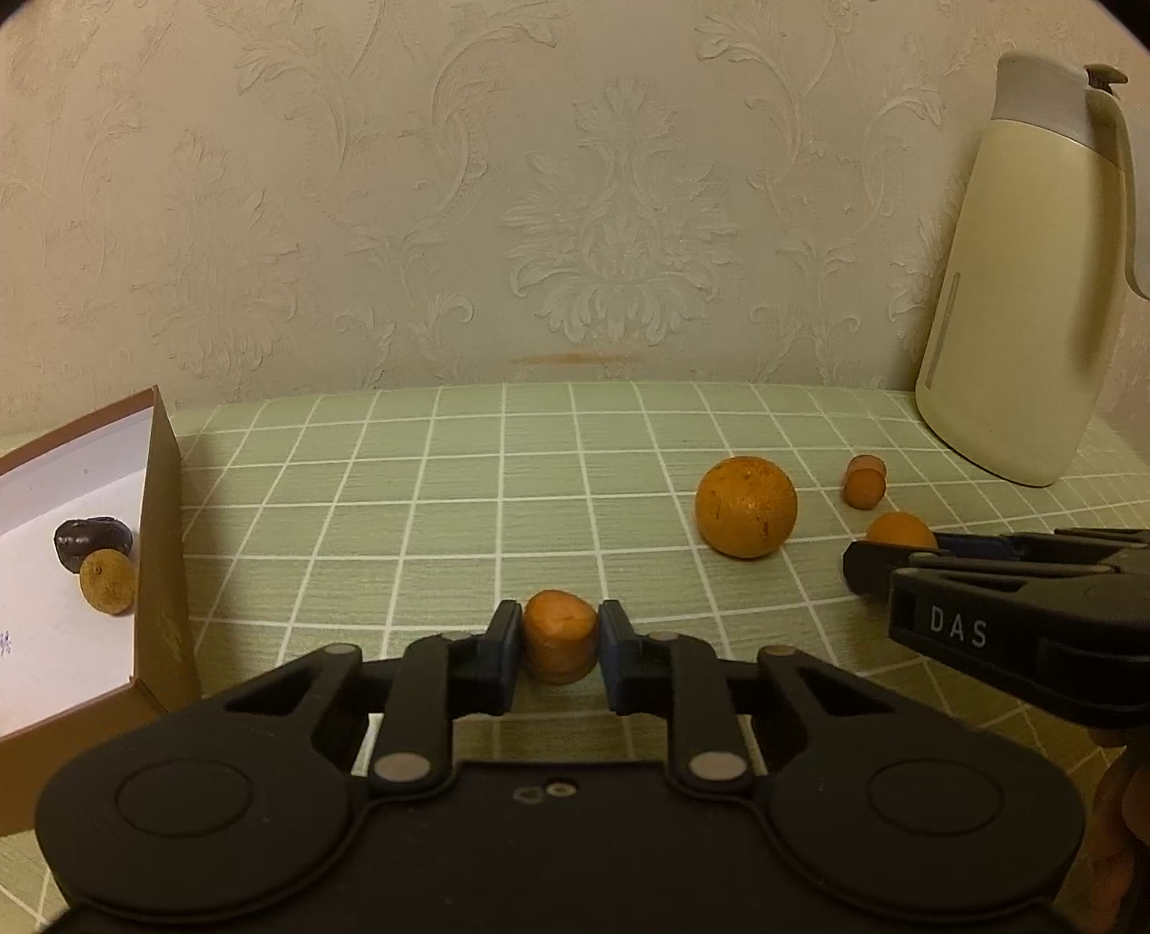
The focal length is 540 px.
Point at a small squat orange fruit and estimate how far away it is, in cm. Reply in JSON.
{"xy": [744, 501], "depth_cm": 18.7}
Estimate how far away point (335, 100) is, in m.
0.224
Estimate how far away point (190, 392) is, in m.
0.319
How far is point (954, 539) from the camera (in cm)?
16.6
